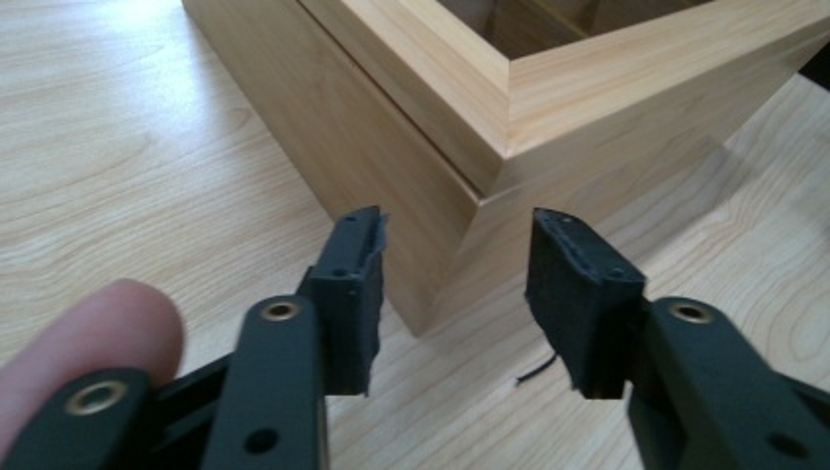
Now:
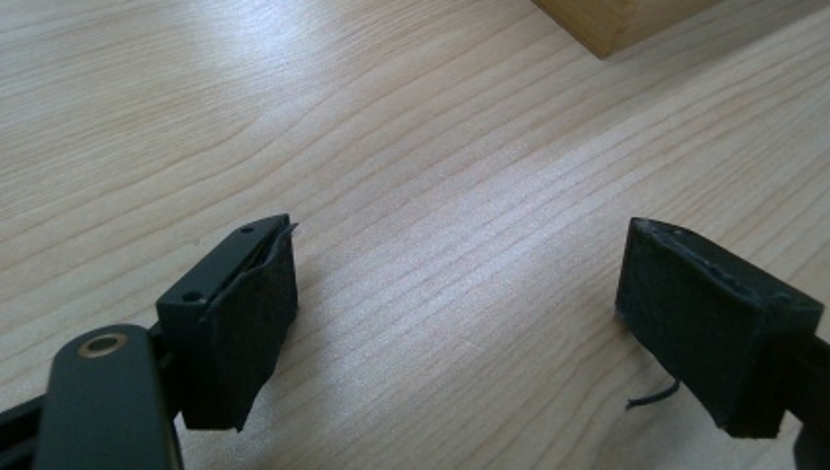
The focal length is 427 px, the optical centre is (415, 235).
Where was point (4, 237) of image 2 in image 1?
out of view
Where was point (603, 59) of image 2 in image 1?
[417, 330]
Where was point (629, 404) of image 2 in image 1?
moved
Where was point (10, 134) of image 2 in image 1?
out of view
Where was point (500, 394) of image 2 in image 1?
out of view
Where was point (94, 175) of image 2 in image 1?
out of view
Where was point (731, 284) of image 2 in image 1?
on the gripper
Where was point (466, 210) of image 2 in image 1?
out of view
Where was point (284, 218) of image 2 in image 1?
on the gripper
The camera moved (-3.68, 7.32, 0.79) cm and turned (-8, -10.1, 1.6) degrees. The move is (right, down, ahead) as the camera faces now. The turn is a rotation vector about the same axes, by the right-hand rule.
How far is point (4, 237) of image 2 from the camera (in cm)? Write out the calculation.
Match in image 1: out of view, so can't triangulate
Depth by eye ~ 11.5 cm
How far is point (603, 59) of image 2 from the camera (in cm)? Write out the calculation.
Match in image 1: (417, 330)
Lens distortion: small
Corrected for the turn = (417, 330) rotated by (8, 10.1, -1.6) degrees = (494, 269)
Disparity in y = 269 - 59 = 210 px
Pixels from centre = 269 - 235 = 34 px
Depth = (focal length * move down - pixels from centre * move ahead) / disparity = (427 * 7.32 - 34 * 0.79) / 210 = (3125.64 - 26.86) / 210 = 3098.78 / 210 = 14.8 cm
